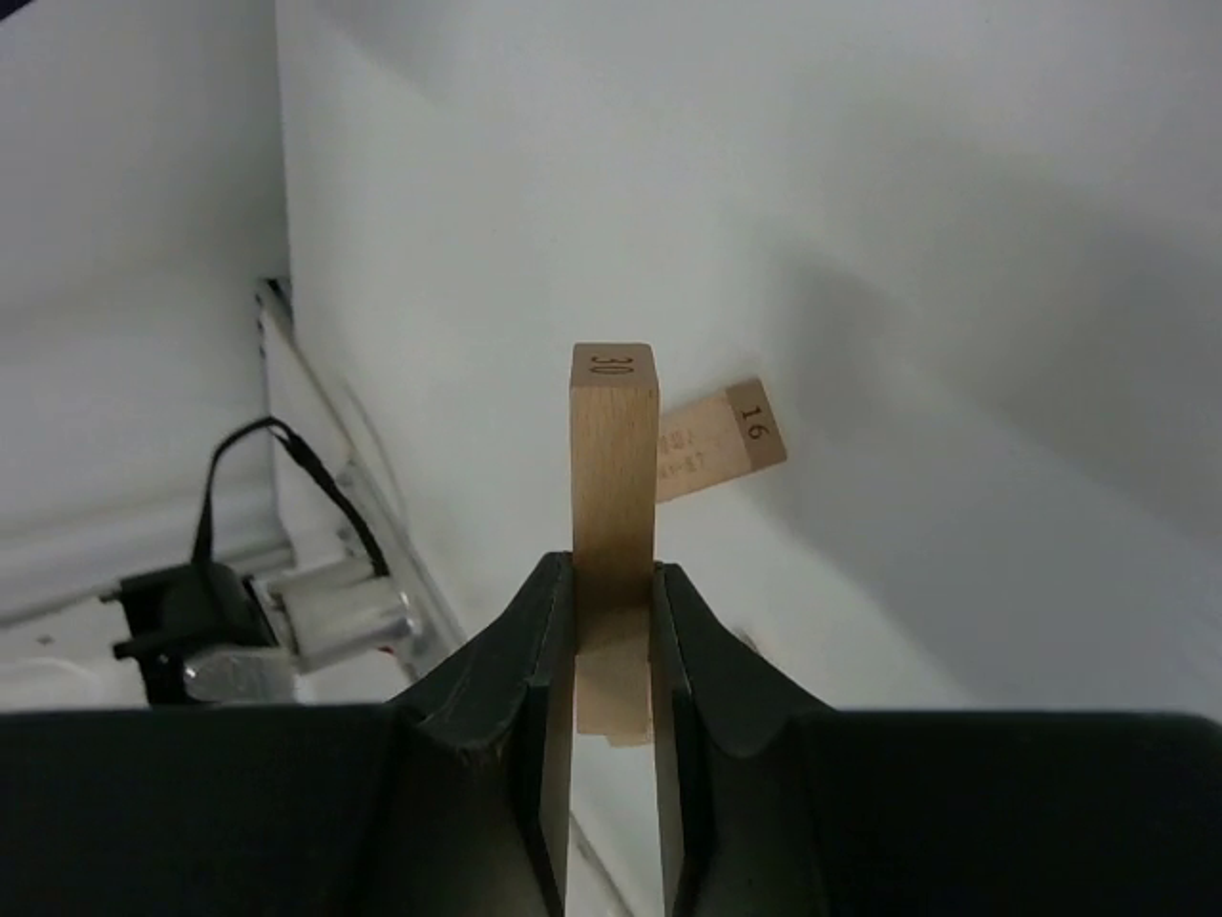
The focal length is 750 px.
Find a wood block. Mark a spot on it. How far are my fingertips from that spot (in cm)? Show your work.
Where the fingertips would meet: pixel (610, 577), depth ≈ 14.9 cm
Wood block: pixel (613, 386), depth ≈ 11.9 cm
Forward = object depth − fingertip depth = 11.9 − 14.9 = -3.0 cm
Right of the fingertips ≈ 0.1 cm
Down from the fingertips ≈ -3.4 cm
Total distance = √(forward² + right² + down²) = √((-3.0)² + 0.1² + (-3.4)²) = 4.5 cm
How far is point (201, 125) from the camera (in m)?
0.59
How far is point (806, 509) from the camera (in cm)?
21.1
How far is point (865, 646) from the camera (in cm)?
20.5
